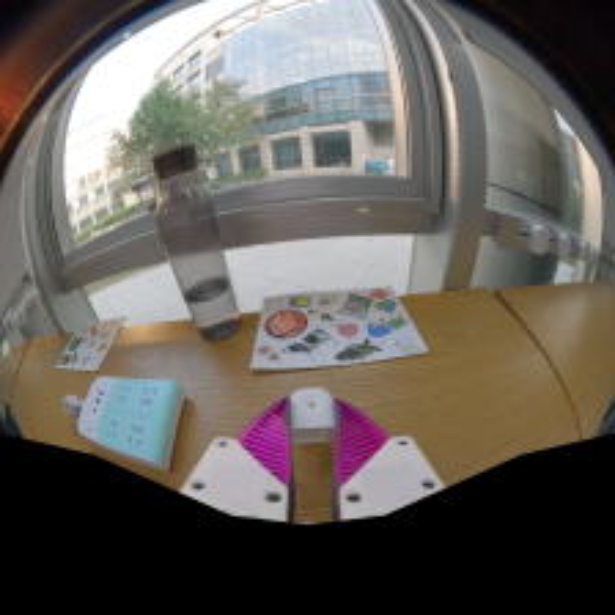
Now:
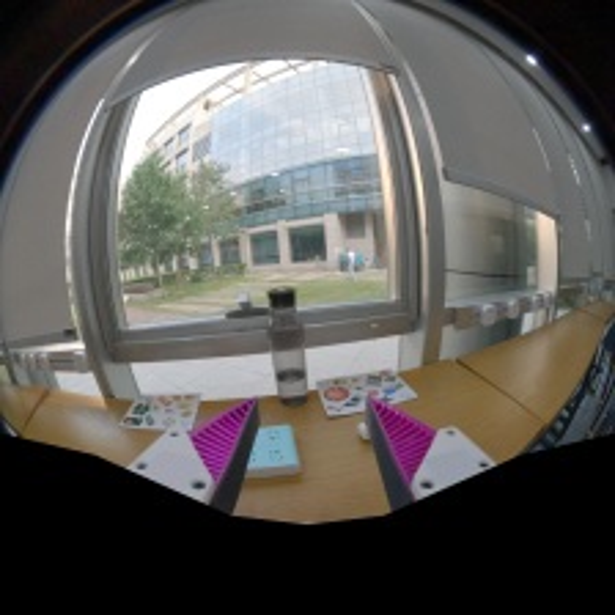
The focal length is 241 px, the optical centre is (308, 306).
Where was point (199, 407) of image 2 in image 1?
[115, 337]
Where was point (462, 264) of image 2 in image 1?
[502, 168]
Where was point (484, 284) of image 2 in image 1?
[527, 203]
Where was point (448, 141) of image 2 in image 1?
out of view
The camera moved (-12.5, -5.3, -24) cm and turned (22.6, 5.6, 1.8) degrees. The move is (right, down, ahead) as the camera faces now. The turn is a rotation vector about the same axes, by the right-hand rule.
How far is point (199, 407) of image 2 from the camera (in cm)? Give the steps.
Match in image 1: (115, 337)
Lens distortion: too large to triangulate
Depth by eye ~ 49.2 cm
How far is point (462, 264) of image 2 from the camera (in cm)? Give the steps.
Match in image 1: (502, 168)
Lens distortion: too large to triangulate
Depth by eye ~ 87.4 cm
